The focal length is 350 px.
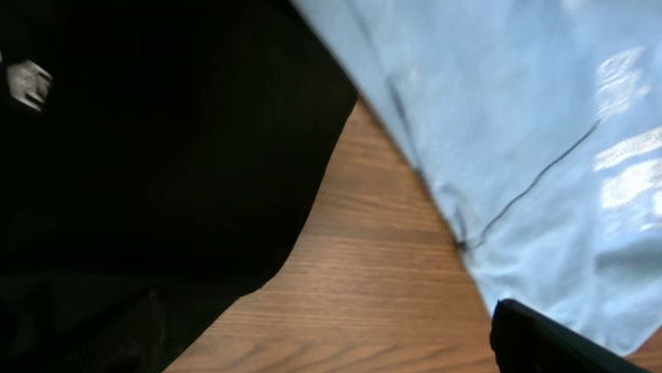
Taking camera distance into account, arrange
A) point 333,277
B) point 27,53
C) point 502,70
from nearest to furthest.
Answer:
point 27,53
point 502,70
point 333,277

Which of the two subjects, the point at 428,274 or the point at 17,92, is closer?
the point at 17,92

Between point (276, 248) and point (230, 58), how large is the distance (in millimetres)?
103

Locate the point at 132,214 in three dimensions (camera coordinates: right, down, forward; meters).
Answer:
(-0.101, 0.014, 0.176)

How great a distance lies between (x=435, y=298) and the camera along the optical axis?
9.18 inches

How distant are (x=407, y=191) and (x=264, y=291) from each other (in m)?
0.104

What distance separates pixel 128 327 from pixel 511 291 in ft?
0.755

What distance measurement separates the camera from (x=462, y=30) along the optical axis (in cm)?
17.0

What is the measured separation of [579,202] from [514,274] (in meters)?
0.062

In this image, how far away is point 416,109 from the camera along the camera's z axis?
0.595ft

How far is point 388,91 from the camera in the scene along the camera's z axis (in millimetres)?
176

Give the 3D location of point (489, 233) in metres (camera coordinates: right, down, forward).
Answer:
(0.100, 0.030, 0.219)

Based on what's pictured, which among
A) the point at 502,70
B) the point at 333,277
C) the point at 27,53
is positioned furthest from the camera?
the point at 333,277

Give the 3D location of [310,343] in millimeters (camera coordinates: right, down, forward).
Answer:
(-14, 105, 231)

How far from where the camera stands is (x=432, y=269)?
22.4 cm

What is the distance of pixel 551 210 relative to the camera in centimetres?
22.0

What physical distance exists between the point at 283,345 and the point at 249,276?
0.062 m

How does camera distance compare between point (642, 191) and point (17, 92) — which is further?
point (642, 191)

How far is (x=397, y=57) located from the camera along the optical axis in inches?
6.70

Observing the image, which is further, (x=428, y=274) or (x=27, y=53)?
(x=428, y=274)

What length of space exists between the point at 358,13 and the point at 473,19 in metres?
0.058

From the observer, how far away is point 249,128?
17.0cm

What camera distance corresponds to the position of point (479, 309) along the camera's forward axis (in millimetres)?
244
